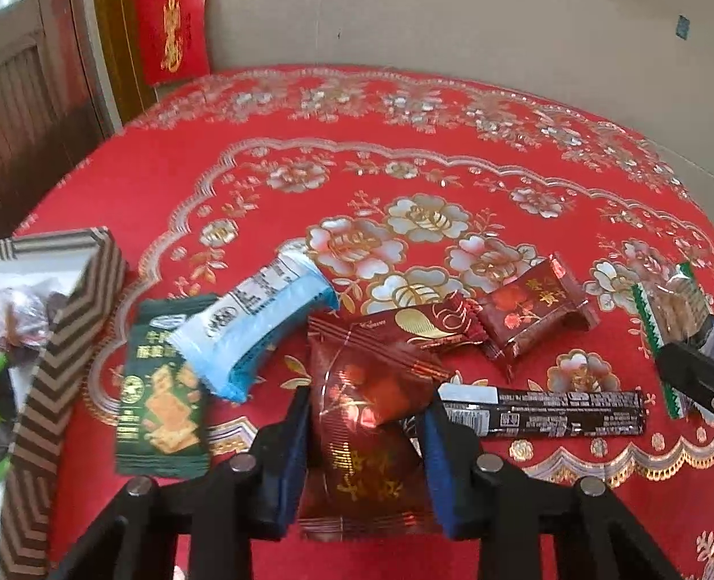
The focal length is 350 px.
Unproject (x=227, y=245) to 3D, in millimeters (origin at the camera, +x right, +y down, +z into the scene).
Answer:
(-83, -29, 214)

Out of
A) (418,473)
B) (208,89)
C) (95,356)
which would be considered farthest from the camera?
(208,89)

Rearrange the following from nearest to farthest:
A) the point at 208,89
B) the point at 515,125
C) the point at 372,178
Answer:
the point at 372,178 → the point at 515,125 → the point at 208,89

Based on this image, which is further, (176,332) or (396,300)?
(396,300)

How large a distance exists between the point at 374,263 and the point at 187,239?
0.127 metres

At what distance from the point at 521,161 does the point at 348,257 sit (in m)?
0.223

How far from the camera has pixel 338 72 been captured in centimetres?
47.2

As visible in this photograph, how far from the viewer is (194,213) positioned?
0.237 meters

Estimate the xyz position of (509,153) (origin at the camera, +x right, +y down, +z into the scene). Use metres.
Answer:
(0.155, -0.141, 0.316)

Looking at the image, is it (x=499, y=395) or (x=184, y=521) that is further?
(x=499, y=395)

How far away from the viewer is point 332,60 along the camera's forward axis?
509mm

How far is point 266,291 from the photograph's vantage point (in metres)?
0.157

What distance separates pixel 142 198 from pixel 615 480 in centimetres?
38.2

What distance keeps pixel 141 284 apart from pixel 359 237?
5.66 inches

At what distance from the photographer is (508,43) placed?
43.1 cm

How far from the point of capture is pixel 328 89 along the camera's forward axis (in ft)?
1.353

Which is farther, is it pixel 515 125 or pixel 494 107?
pixel 494 107

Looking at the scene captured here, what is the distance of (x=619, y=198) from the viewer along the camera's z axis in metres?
0.284

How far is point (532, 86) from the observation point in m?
0.474

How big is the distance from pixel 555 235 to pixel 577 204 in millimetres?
68

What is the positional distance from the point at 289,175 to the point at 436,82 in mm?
342

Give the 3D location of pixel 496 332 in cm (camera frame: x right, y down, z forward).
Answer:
(6.7, 2.0, 16.0)

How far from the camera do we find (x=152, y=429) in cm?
12.8
